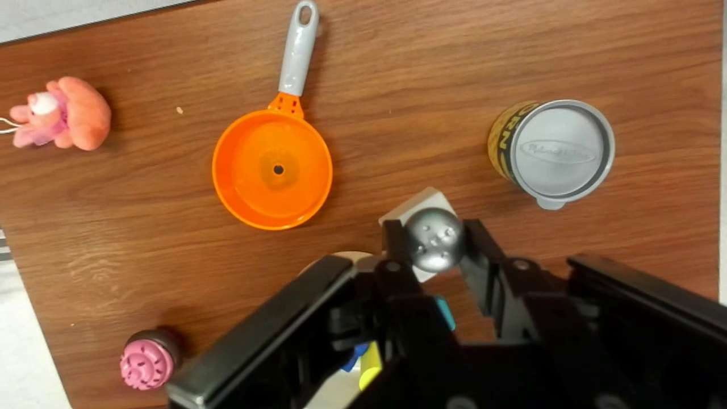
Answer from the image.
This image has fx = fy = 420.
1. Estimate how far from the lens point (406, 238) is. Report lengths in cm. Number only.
15.4
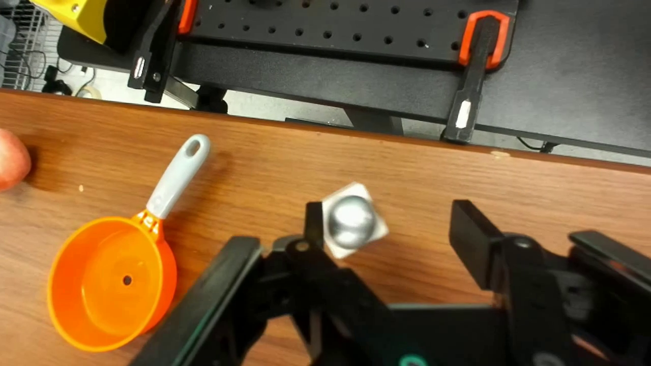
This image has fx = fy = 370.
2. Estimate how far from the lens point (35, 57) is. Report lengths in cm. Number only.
129.5
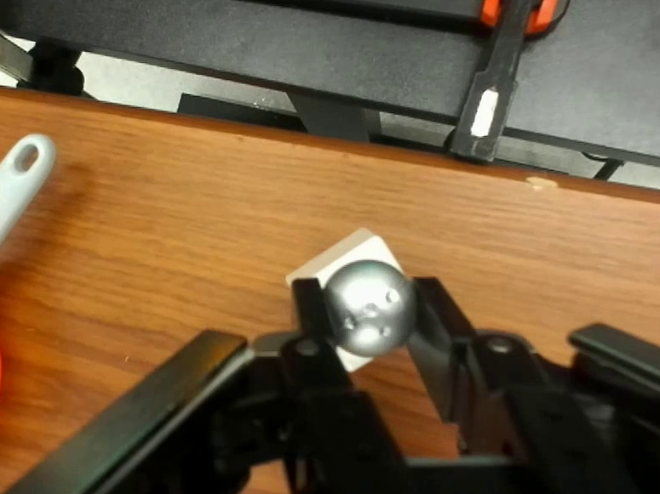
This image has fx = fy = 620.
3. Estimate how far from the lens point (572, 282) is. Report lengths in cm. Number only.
24.0
